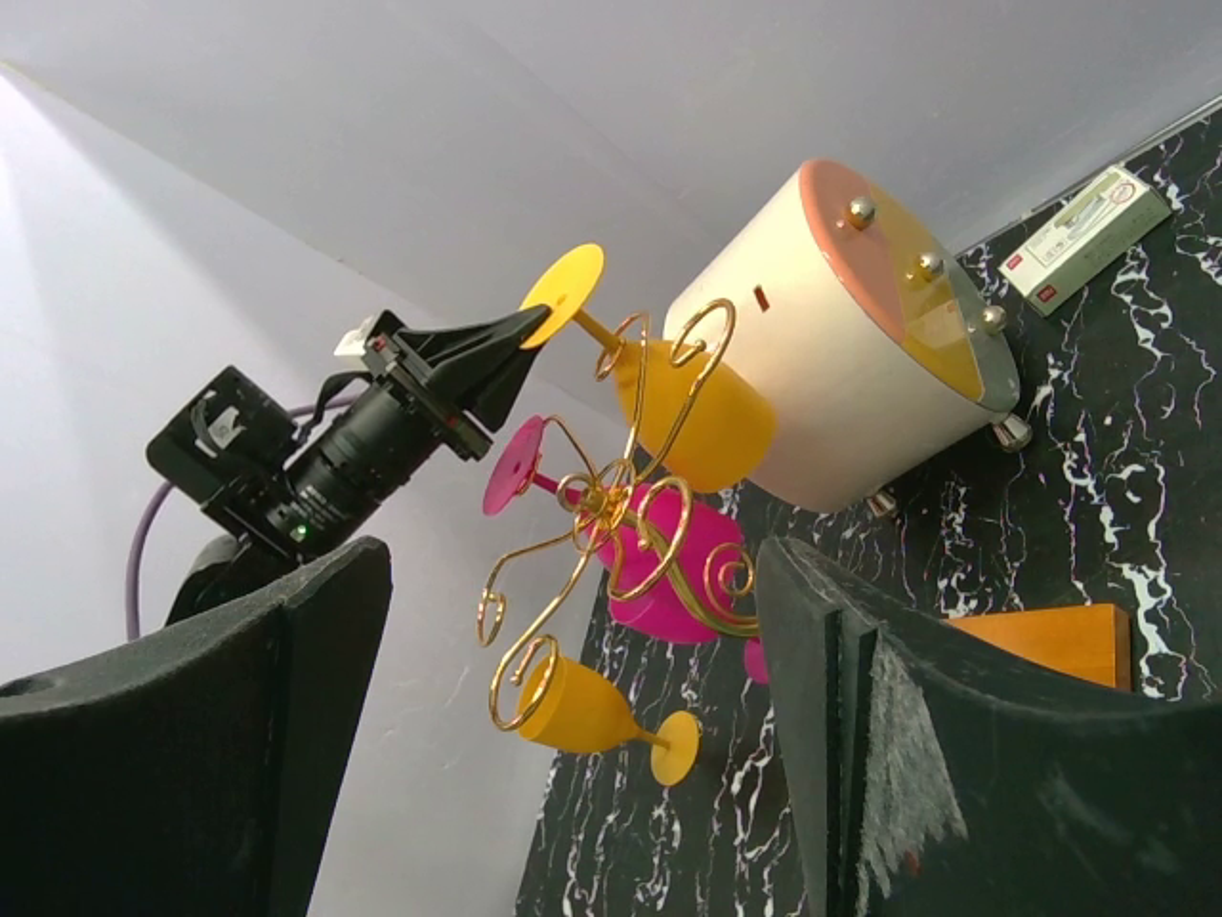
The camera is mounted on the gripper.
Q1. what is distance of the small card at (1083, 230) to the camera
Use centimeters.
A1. Roughly 58.9 centimeters from the viewpoint.

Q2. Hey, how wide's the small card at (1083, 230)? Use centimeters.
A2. Around 6.1 centimeters across.

